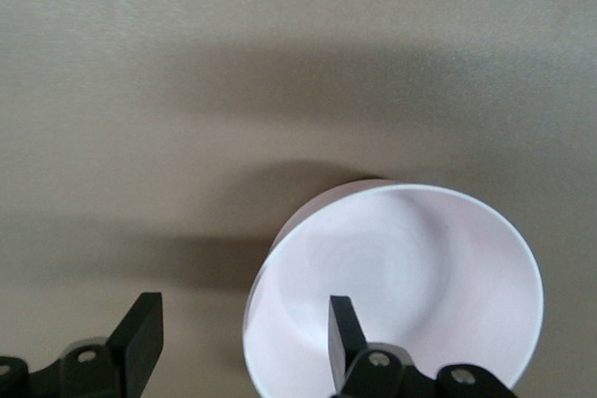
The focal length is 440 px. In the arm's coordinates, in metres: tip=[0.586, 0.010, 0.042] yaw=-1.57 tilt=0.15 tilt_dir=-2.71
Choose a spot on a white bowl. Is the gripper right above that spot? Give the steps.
White bowl: at (440, 275)
Spot straight below the gripper: (244, 319)
Error right in the picture: about 0.093 m
Error up in the picture: about -0.002 m
Picture right, in the arm's axes = (cos(yaw), sin(yaw)) = (cos(-1.57), sin(-1.57)) = (0.001, -1.000)
Picture up, in the arm's axes = (-sin(yaw), cos(yaw)) = (1.000, 0.001)
Move = error right * picture right + error up * picture up = 0.093 * (0.001, -1.000) + (-0.002) * (1.000, 0.001) = (-0.002, -0.093) m
Target = tip + move = (0.586, 0.010) + (-0.002, -0.093) = (0.584, -0.083) m
Distance to move = sqrt((-0.002)^2 + (-0.093)^2) = 0.093 m
Lined up (within 0.02 m)? 0.093 >= 0.02, so no
